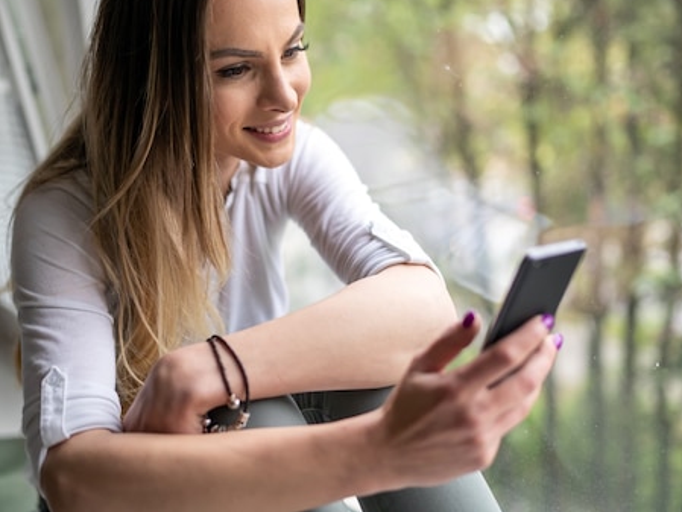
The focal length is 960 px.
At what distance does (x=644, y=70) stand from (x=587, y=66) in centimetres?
9

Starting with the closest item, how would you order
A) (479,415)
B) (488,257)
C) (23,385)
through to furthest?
(479,415), (23,385), (488,257)

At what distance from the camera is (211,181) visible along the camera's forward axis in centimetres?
107

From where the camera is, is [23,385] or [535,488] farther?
[535,488]

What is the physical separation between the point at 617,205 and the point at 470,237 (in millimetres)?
313

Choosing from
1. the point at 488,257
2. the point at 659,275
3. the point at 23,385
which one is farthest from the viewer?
the point at 488,257

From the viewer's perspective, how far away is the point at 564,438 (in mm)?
1271

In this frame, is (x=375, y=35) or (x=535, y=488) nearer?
(x=535, y=488)

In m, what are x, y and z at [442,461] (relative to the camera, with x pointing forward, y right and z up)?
(0.78, 0.08, -0.17)

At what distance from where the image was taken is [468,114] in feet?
4.81

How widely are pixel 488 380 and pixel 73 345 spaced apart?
441 mm

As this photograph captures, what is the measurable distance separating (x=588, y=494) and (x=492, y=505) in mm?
312

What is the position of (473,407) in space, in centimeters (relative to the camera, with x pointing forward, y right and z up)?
(75, 10, -12)

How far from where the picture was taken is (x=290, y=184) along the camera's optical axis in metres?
1.21

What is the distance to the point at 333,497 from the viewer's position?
83 centimetres

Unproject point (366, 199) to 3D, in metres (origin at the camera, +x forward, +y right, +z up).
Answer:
(1.18, 0.03, 0.07)

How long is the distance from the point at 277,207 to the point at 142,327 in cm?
25

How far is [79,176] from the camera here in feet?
3.60

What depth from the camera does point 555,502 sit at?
1.28 m

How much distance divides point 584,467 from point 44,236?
728 millimetres

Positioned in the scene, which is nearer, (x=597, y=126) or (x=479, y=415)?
(x=479, y=415)

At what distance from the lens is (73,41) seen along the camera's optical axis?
186 centimetres

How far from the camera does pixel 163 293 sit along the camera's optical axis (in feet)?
3.50
